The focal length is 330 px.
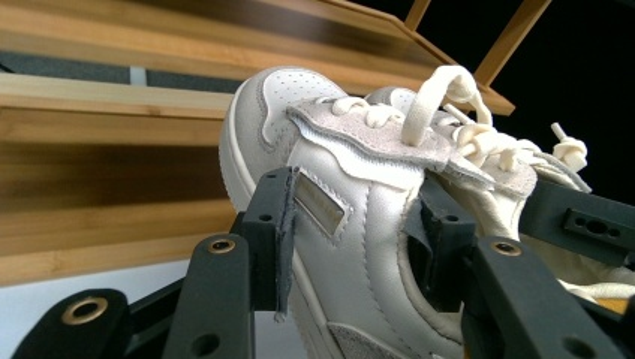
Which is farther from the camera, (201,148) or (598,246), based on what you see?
(201,148)

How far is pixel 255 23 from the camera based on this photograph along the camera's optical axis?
0.810 ft

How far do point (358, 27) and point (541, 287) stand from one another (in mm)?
351

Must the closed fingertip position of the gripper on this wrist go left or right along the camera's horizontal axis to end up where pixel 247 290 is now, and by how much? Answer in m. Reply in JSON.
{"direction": "left", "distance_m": 0.022}

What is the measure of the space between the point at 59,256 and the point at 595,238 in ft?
1.049

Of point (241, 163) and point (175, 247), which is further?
point (175, 247)

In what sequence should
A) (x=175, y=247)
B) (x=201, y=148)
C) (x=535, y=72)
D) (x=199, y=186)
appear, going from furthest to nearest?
(x=535, y=72), (x=201, y=148), (x=199, y=186), (x=175, y=247)

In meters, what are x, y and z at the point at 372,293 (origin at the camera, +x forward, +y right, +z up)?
(0.086, 0.014, -0.030)

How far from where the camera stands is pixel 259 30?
0.779 feet

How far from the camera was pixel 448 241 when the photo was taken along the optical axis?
2.90 inches

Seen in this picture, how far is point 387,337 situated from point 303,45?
0.720ft

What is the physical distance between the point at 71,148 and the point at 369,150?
349mm

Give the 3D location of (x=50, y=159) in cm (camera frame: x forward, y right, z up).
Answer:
(30.7, -25.5, 2.0)

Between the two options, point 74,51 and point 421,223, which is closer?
point 421,223

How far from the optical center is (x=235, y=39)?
208mm

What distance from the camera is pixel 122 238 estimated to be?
0.910ft

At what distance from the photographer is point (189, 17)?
209 mm

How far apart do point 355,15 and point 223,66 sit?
26.9 cm

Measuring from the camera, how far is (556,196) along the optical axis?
11.2 centimetres

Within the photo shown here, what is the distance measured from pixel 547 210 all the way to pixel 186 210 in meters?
0.297

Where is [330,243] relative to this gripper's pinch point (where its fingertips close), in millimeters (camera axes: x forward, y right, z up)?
(-20, -6, -11)

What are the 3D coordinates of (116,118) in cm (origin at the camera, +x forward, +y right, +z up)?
(37.6, -23.5, 7.1)

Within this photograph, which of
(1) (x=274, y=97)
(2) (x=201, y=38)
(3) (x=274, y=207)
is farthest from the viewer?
(2) (x=201, y=38)

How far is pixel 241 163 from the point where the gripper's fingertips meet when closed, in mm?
55

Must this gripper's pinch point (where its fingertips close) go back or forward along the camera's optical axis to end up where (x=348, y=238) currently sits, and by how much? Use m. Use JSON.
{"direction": "back", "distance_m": 0.023}

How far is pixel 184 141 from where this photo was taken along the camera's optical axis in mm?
391

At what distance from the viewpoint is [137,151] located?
35.2 centimetres
